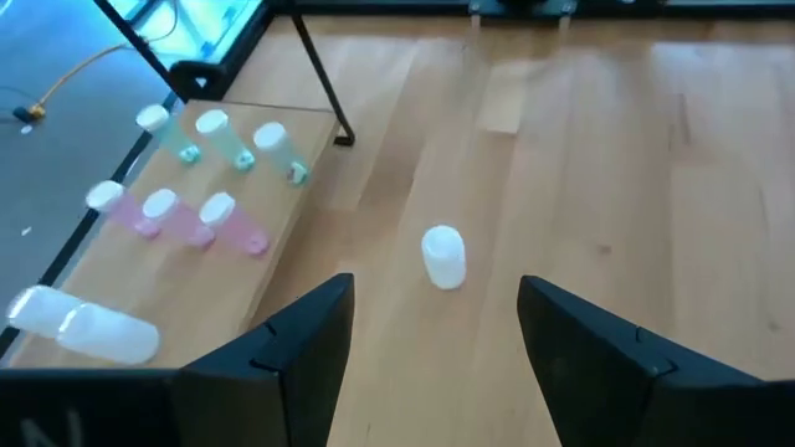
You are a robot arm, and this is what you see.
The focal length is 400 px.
what's the in-plane offset to the small white cylindrical bottle located at (101, 333) from the tool tip's line
Measure in centimetres. Reply in plain English.
22 cm left and 11 cm down, roughly.

Please find the distance between the small pink white-capped medicine bottle located at (175, 216) and the gripper's fingertips. Measure in centimetres. Reply in plain English.
I'd put it at 28 cm.

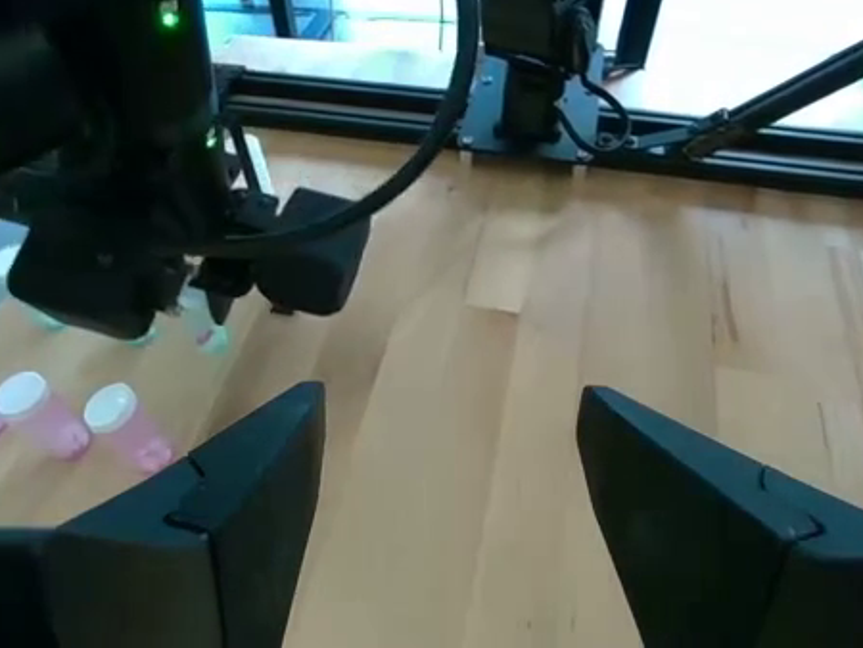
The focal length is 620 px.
what's the in-plane offset to the small pink white-capped medicine bottle located at (121, 426) from the tool tip's line
Measure in centimetres. Reply in plain English.
15 cm left and 11 cm down, roughly.

